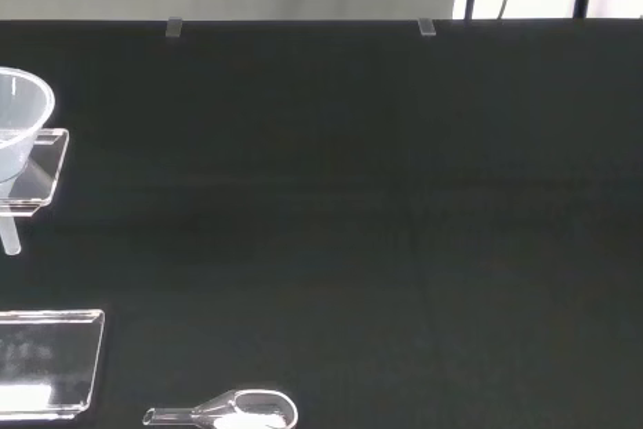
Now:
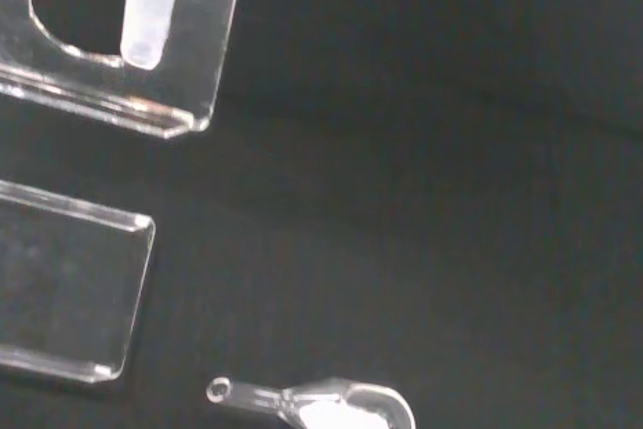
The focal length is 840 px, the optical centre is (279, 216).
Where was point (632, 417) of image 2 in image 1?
[482, 376]
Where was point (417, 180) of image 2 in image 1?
[303, 250]
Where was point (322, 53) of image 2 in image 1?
[226, 184]
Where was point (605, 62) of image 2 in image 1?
[456, 140]
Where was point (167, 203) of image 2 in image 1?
[115, 302]
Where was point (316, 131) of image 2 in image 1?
[224, 235]
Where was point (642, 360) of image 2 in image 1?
[490, 336]
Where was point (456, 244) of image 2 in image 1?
[334, 286]
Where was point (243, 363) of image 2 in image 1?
[173, 391]
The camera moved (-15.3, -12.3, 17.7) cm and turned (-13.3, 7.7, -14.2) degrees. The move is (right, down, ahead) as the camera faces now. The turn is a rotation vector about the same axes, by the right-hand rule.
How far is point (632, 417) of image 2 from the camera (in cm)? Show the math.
Same point in image 1: (482, 376)
Lens distortion: small
Corrected for the turn = (482, 376) rotated by (13.3, -7.7, 14.2) degrees = (343, 209)
Shift in x = 343 − 632 = -289 px
Pixels from centre = 343 − 279 = 64 px
Depth = (focal length × move right − pixels from centre × move ahead) / shift = (840 × (-15.3) − 64 × 17.7) / (-289) = (-12852 − 1132.8) / (-289) = -13984.8 / (-289) = 48.4 cm
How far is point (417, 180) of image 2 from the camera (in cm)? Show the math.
Same point in image 1: (303, 250)
Lens distortion: small
Corrected for the turn = (303, 250) rotated by (13.3, -7.7, 14.2) degrees = (205, 45)
Shift in x = 205 − 417 = -212 px
Pixels from centre = 205 − 279 = -74 px
Depth = (focal length × move right − pixels from centre × move ahead) / shift = (840 × (-15.3) − (-74) × 17.7) / (-212) = (-12852 − (-1309.8)) / (-212) = -11542.2 / (-212) = 54.4 cm
